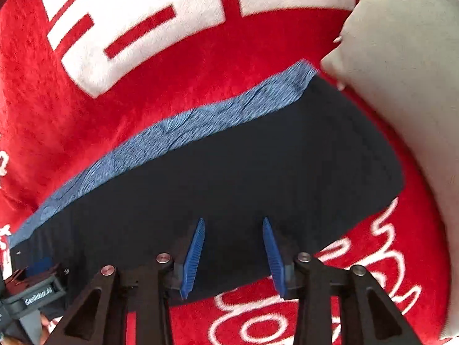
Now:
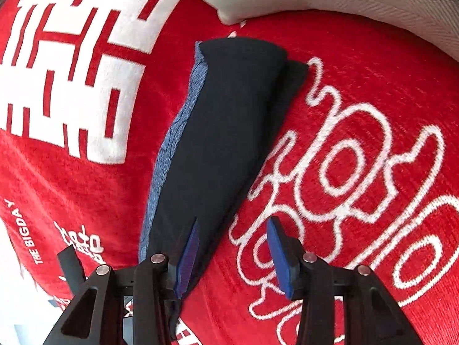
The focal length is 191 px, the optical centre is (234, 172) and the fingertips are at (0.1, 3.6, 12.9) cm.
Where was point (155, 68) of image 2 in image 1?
[229, 33]
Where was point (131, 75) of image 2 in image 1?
[202, 14]
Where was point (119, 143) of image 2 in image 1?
[111, 73]
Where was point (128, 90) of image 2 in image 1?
[183, 25]
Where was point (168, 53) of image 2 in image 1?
[254, 35]
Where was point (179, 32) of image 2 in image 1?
[283, 29]
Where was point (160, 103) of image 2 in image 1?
[193, 69]
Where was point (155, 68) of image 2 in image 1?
[228, 33]
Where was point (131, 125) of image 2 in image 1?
[143, 64]
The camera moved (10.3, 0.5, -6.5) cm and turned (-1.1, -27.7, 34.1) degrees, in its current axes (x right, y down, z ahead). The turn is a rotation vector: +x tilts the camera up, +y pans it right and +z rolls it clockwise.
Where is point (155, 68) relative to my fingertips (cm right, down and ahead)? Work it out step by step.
Same point in image 1: (229, 33)
Lens distortion: large, but it has little effect on this depth
Corrected for the turn = (229, 33) rotated by (1.1, 27.7, -34.1) degrees = (237, 28)
Disparity in x = 237 - 155 = 82 px
Pixels from centre = 237 - 234 = 3 px
Depth = (focal length * move right - pixels from centre * move ahead) / disparity = (191 * 10.3 - 3 * (-6.5)) / 82 = (1967.3 - (-19.5)) / 82 = 1986.8 / 82 = 24.2 cm
Right of the camera ≈ -12.1 cm
Down from the camera ≈ -15.9 cm
Offset = (right, down, depth) - fingertips = (-12.1, -15.9, 24.2) - (0.1, 3.6, 12.9) = (-12.2, -19.5, 11.3) cm
Between the fingers? no
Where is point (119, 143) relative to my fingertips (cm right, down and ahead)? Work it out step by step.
Same point in image 1: (111, 73)
Lens distortion: too large to triangulate
Estimated depth ≈ 27.7 cm
Right of the camera ≈ -19.4 cm
Down from the camera ≈ -4.8 cm
Offset = (right, down, depth) - fingertips = (-19.4, -4.8, 27.7) - (0.1, 3.6, 12.9) = (-19.5, -8.4, 14.8) cm
Between the fingers? no
